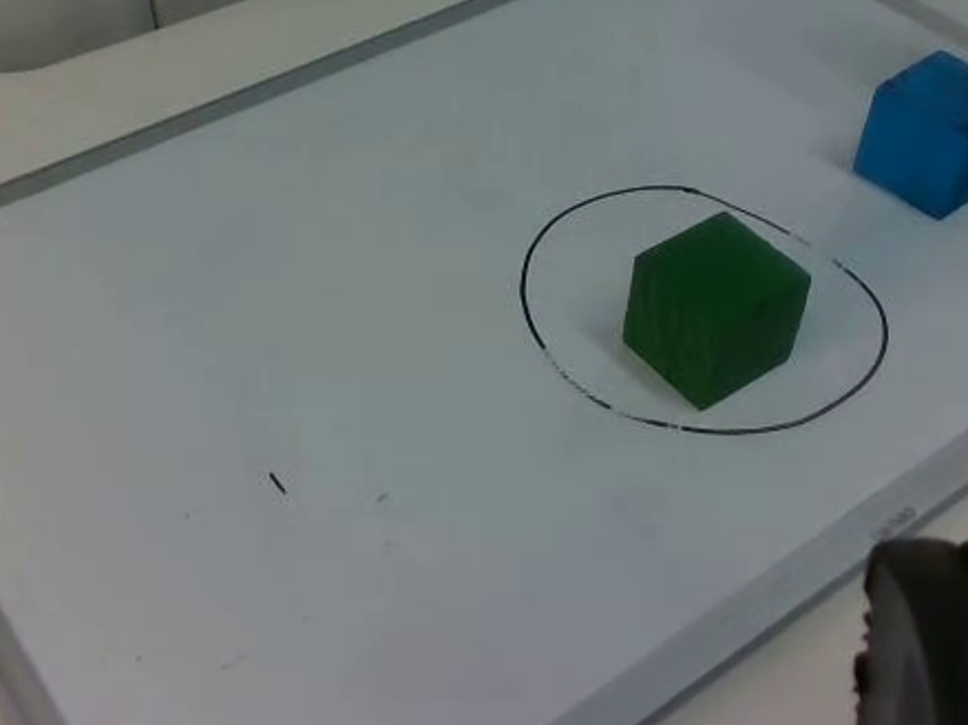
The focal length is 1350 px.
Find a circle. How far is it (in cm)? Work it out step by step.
Location: (575, 275)
Endpoints: (527, 249), (865, 385)
Apparent span = sqrt((865 - 527)^2 + (385 - 249)^2) = 364 px
Real span ≈ 15.3 cm
Depth = focal length * real span / apparent span = 1350 * 15.3 / 364 = 56.7 cm
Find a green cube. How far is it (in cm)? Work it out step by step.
Location: (717, 301)
Endpoints: (650, 249), (777, 363)
Apparent span = sqrt((777 - 650)^2 + (363 - 249)^2) = 171 px
Real span ≈ 6.9 cm
Depth = focal length * real span / apparent span = 1350 * 6.9 / 171 = 54.5 cm
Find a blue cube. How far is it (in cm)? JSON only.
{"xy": [942, 120], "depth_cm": 58.5}
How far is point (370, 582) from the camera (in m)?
0.47
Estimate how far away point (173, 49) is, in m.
0.74
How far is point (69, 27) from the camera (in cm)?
76.6
